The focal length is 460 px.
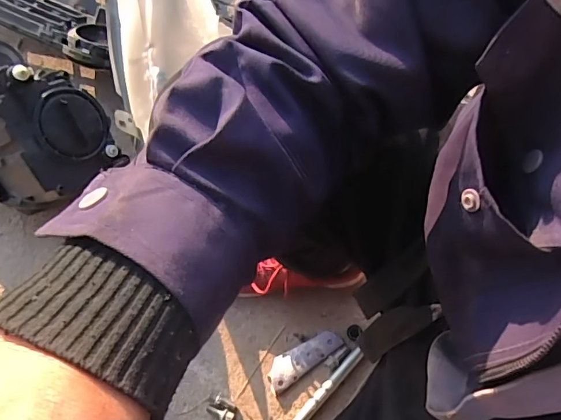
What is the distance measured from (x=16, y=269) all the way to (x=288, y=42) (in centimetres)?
78.8

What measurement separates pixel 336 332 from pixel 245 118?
65.8 cm

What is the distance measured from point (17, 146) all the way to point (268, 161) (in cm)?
60.3

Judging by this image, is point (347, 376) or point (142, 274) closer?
point (142, 274)

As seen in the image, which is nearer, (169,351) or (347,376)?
(169,351)

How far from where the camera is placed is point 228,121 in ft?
0.68

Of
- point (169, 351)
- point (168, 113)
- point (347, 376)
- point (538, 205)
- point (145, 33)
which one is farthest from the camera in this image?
point (145, 33)

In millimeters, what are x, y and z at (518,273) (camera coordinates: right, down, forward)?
(126, 34, 245)

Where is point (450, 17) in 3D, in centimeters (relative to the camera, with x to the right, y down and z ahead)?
(8.2, -9.3, 22.2)

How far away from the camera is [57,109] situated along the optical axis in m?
0.71

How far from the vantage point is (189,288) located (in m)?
0.18

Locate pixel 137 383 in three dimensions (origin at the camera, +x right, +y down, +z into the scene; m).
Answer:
(-0.047, 0.057, 0.151)

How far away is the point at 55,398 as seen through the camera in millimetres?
133

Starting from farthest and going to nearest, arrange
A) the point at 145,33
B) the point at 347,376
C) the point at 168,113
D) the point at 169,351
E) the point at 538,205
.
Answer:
the point at 145,33
the point at 347,376
the point at 538,205
the point at 168,113
the point at 169,351

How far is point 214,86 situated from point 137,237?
8.6 cm

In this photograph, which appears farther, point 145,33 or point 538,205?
point 145,33

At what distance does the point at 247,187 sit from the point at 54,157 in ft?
1.94

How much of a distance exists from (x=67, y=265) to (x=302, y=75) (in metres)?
0.15

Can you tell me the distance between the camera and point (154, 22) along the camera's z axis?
879 mm

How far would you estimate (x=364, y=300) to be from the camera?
477 mm

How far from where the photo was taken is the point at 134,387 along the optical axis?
15.0 centimetres

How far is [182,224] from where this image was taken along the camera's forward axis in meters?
0.19

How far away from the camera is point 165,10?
2.970 feet
